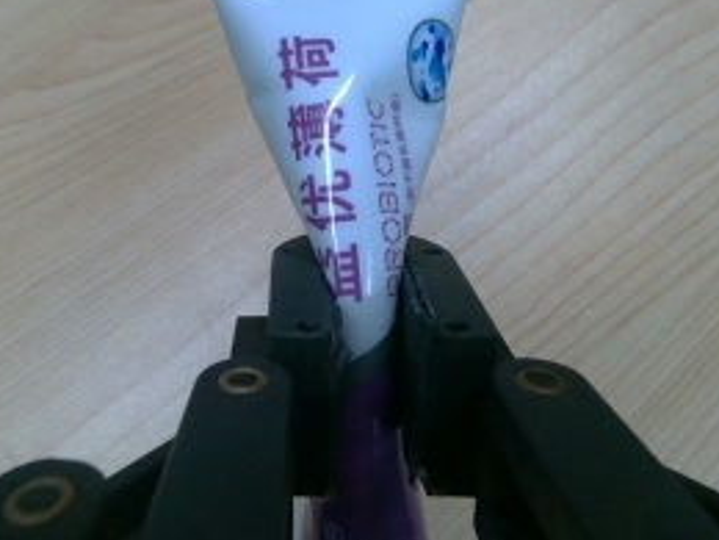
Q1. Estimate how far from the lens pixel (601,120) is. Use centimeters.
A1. roughly 19.7 cm

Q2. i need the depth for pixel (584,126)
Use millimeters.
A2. roughly 196 mm

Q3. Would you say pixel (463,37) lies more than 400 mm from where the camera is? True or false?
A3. false

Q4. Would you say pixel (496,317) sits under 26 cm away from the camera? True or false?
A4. true

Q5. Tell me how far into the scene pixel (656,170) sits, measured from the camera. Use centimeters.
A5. roughly 19.5 cm

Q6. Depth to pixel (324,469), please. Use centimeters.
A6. roughly 8.2 cm

